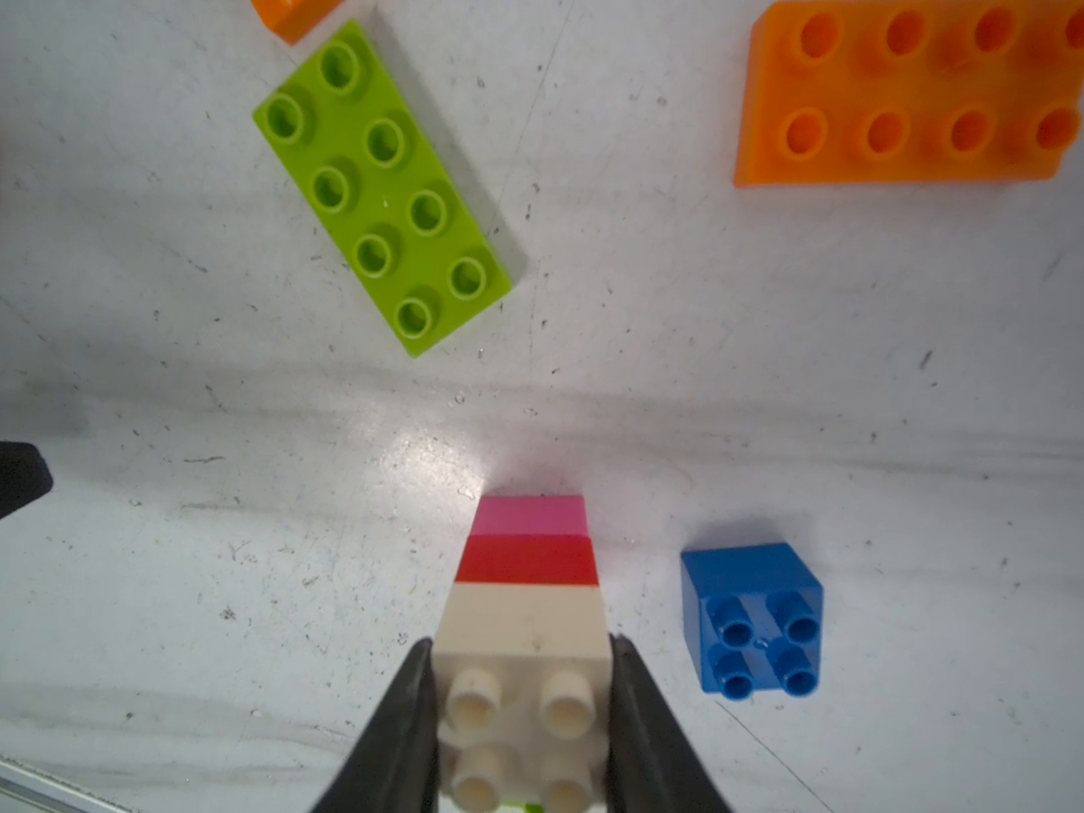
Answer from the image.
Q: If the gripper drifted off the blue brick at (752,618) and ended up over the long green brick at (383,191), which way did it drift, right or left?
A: Left.
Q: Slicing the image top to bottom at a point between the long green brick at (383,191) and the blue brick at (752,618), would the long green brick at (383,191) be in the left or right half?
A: Left.
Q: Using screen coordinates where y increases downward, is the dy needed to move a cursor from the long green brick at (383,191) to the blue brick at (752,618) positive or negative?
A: Positive.
